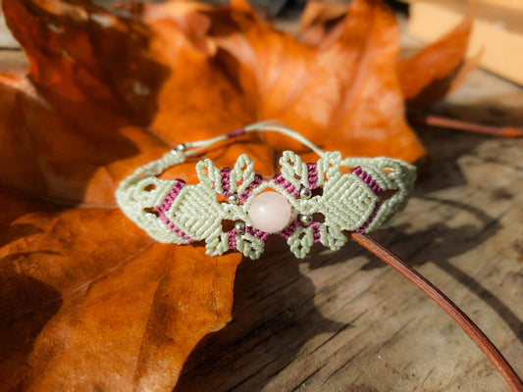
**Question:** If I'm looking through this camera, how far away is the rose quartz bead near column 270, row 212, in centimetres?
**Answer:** ~10.6 centimetres

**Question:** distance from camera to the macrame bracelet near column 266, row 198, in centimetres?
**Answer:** ~10.8 centimetres

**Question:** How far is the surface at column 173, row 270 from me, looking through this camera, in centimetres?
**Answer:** ~10.2 centimetres

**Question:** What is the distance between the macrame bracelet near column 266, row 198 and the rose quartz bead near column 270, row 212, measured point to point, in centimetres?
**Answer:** ~0.3 centimetres

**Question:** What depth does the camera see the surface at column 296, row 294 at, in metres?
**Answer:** ~0.110 metres

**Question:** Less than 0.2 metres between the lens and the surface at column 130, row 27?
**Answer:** yes

